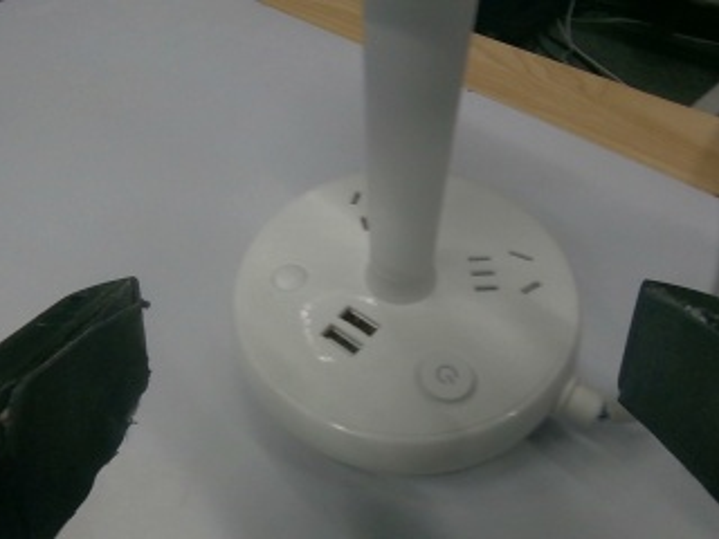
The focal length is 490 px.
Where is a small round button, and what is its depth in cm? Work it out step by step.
Pixel: (446, 373)
Opposite edges: (419, 378), (475, 378)
Apparent size = 475 - 419 = 56 px
True size ≈ 1.6 cm
Depth = focal length × true size / apparent size = 490 × 1.6 / 56 = 14.0 cm
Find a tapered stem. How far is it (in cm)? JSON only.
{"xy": [416, 28], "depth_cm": 9.6}
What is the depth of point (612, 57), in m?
1.701
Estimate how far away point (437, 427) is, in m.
0.134
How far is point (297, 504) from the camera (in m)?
0.151
